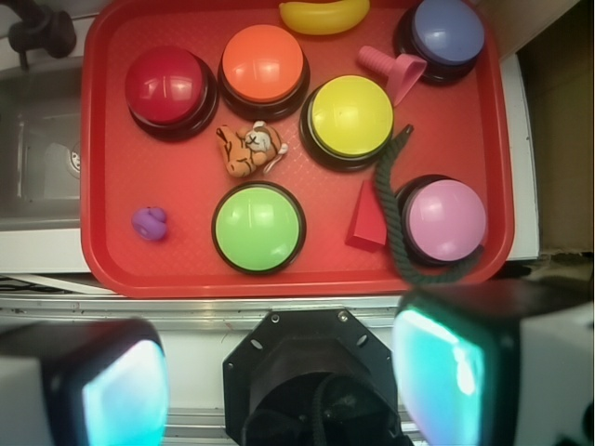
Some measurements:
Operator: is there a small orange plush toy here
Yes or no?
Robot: Yes.
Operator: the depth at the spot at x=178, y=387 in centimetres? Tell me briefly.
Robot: Approximately 28.3 cm.
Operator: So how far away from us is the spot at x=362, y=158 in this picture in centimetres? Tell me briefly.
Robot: Somewhere near 26.5 cm.
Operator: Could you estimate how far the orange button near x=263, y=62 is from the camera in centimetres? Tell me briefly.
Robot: Somewhere near 25.6 cm.
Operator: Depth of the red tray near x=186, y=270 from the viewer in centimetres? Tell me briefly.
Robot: About 28.7 cm.
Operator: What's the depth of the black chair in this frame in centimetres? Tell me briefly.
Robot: I can't spot any black chair.
